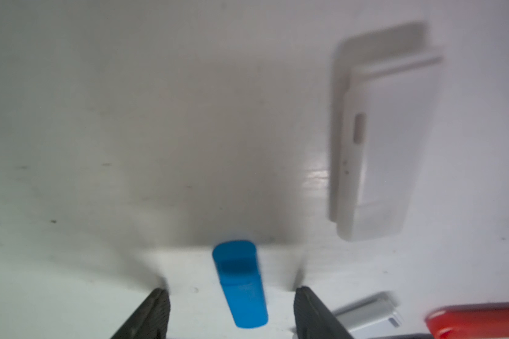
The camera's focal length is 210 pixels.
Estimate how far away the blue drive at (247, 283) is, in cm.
8.2
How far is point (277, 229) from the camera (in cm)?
7.7
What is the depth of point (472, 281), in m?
0.097
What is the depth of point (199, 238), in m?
0.079
